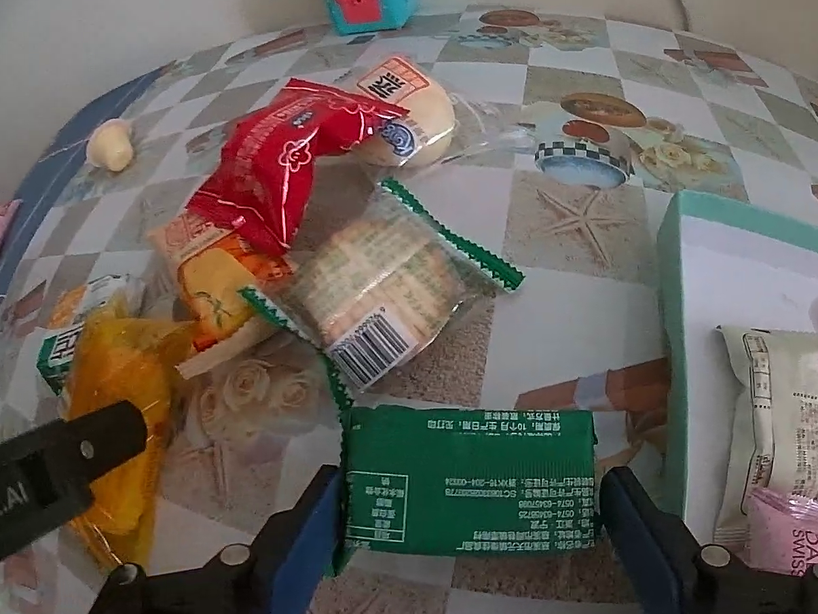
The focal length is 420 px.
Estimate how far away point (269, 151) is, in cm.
12.6
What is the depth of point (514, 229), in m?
0.175
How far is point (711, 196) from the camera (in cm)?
14.1
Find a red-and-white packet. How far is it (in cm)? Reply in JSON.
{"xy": [257, 193], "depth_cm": 13.5}
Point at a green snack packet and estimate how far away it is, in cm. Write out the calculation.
Location: (438, 481)
Edges: (469, 410), (469, 553)
Size in the image = 553 - 410 = 143 px
Actual size ~ 3.9 cm
Depth = focal length * actual size / size in the image = 420 * 3.9 / 143 = 11.5 cm
